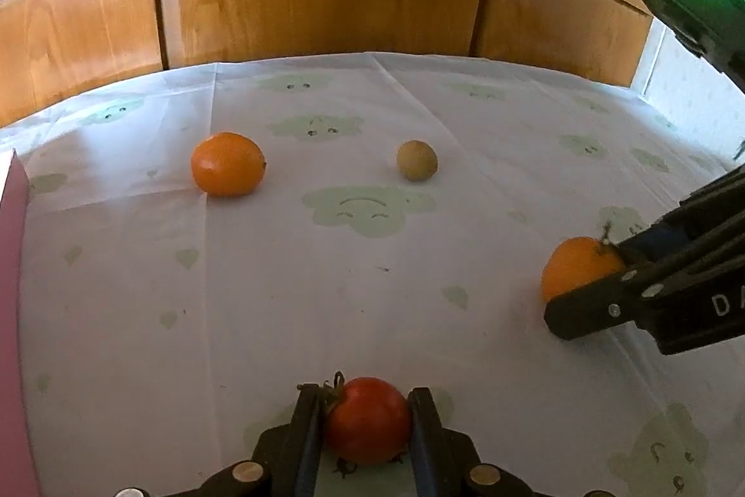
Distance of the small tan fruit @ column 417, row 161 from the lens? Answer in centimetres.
21.1 centimetres
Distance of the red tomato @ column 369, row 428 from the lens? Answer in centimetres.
10.1 centimetres
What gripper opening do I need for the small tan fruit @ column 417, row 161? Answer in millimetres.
25 millimetres
